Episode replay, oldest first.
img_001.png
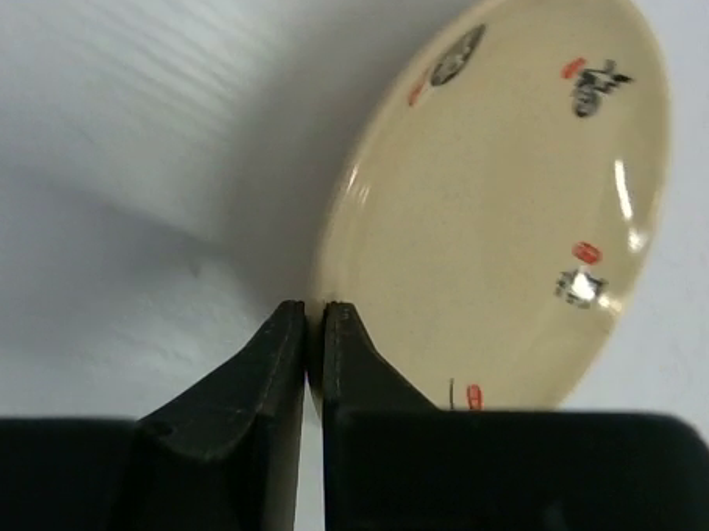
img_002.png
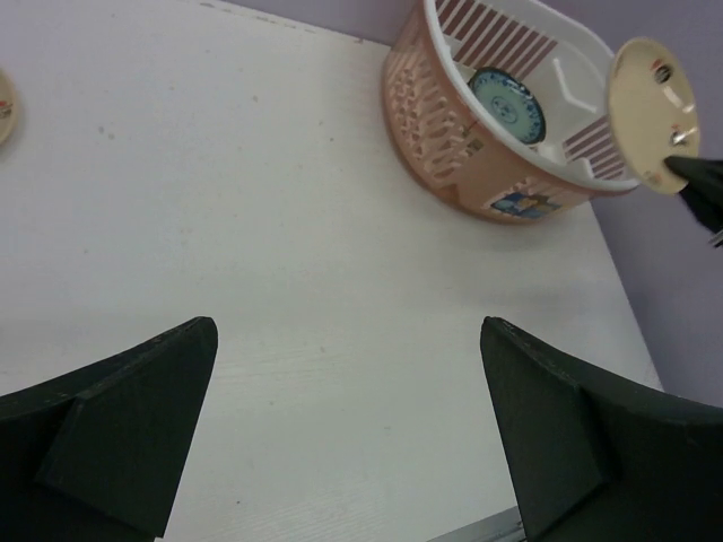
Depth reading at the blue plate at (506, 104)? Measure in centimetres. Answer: 68.7 centimetres
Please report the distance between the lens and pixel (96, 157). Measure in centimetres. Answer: 41.8 centimetres
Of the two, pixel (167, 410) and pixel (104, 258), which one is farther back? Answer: pixel (104, 258)
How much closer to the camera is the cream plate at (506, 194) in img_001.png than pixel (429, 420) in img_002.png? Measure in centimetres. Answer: 30.9 centimetres
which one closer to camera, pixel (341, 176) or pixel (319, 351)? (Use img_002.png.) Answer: pixel (319, 351)
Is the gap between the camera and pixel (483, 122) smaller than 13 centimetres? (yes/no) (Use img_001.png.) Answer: no
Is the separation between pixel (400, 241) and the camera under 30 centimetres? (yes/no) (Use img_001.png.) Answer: yes
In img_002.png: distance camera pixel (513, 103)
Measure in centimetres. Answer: 69.6 centimetres
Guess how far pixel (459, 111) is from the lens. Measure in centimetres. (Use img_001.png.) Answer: 15.9 centimetres
